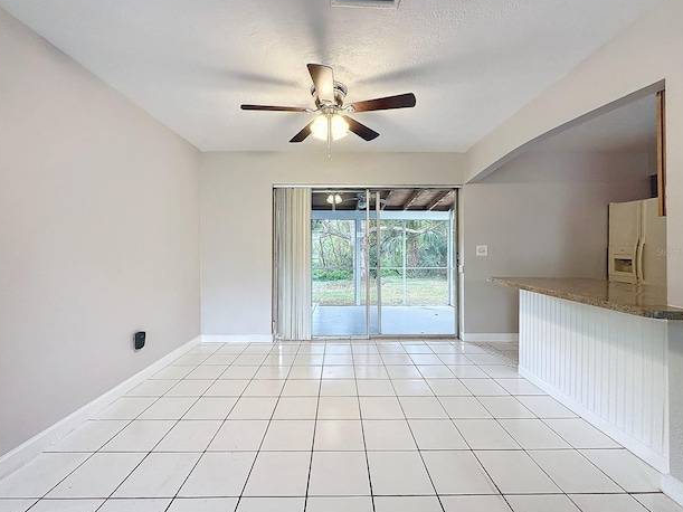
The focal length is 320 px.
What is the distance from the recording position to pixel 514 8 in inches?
64.7

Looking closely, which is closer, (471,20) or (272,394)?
(471,20)

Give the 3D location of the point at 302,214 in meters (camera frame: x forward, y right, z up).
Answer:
(4.20, -0.52, 0.56)

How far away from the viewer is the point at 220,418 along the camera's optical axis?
229 cm

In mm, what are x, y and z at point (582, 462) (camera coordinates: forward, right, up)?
(1840, 1372, -1171)

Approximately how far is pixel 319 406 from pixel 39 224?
2164mm

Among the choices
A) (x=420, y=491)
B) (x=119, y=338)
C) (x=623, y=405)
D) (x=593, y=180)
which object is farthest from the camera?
(x=593, y=180)

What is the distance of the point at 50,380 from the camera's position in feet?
6.46

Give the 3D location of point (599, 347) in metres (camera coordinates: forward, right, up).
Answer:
(2.16, 1.73, -0.61)

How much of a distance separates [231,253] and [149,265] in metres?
1.21

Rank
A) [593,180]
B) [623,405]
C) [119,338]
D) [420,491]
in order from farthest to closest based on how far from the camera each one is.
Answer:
[593,180], [119,338], [623,405], [420,491]

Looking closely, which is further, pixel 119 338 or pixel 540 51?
pixel 119 338

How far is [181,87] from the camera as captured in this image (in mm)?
2456

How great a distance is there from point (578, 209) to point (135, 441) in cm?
513

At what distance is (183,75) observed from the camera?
2.28 meters

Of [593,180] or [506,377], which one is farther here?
[593,180]

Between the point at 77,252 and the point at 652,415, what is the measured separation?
144 inches

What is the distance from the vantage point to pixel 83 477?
5.58ft

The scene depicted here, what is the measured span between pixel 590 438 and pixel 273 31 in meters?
3.17

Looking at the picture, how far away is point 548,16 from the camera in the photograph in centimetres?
170

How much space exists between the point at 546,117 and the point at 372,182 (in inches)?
80.1

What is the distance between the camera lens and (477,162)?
3710 millimetres

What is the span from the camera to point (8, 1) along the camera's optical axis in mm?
1612
